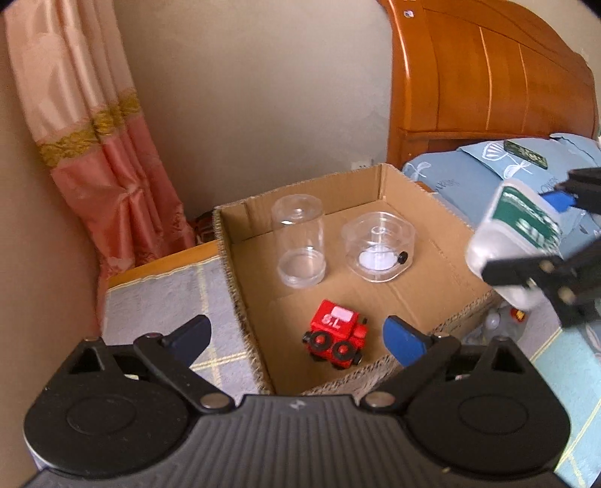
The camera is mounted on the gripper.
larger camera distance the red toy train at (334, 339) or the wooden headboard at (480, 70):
wooden headboard
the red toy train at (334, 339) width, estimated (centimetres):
5.0
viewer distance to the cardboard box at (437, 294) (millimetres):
279
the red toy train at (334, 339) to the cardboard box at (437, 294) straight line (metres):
0.134
